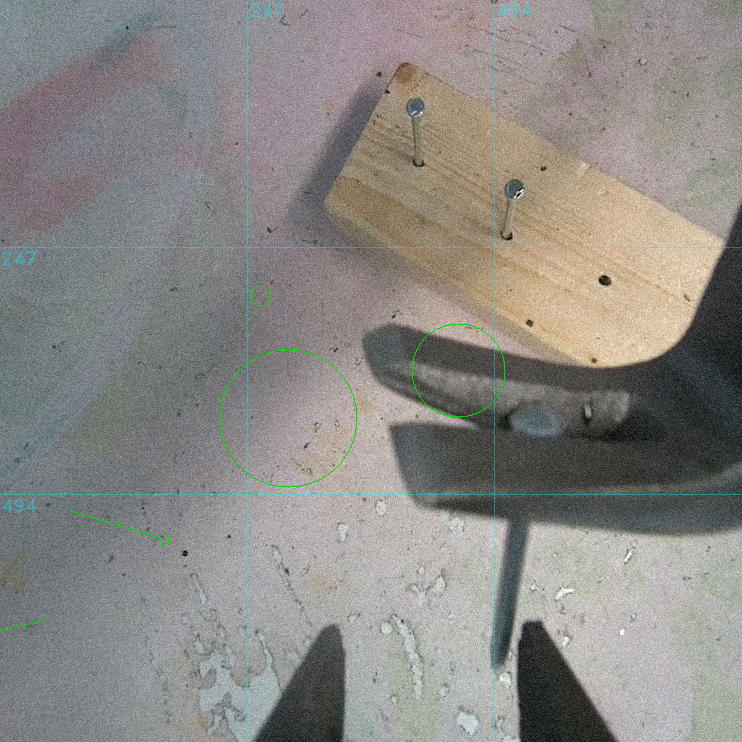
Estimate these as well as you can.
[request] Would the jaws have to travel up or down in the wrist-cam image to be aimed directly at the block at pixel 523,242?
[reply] That's a move up.
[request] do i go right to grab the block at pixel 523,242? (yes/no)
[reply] yes
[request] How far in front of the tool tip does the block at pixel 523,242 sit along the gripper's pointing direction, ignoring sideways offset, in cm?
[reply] Approx. 16.2 centimetres.
